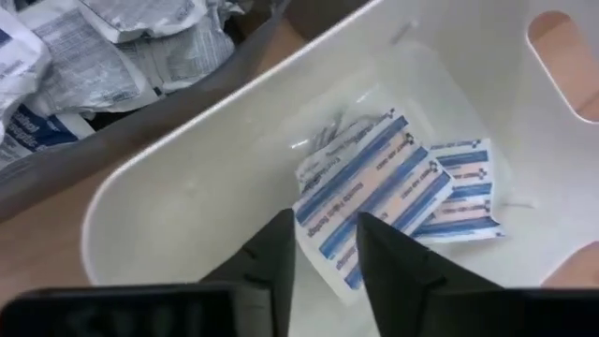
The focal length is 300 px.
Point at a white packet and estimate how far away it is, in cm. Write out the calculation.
Position in the image: (125, 20)
Opposite edges: (88, 21), (198, 21)
Size in the image = 198 - 88 = 110 px
True size: about 4.6 cm
Distance from the camera = focal length * true size / size in the image = 300 * 4.6 / 110 = 12.5 cm
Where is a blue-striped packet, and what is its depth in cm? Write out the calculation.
Position in the image: (460, 223)
Opposite edges: (448, 143), (459, 241)
Size in the image = sqrt((459 - 448)^2 + (241 - 143)^2) = 99 px
True size: about 5.6 cm
Distance from the camera = focal length * true size / size in the image = 300 * 5.6 / 99 = 17.0 cm
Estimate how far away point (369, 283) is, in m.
0.091
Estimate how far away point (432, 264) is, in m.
0.068
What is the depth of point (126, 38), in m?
0.130
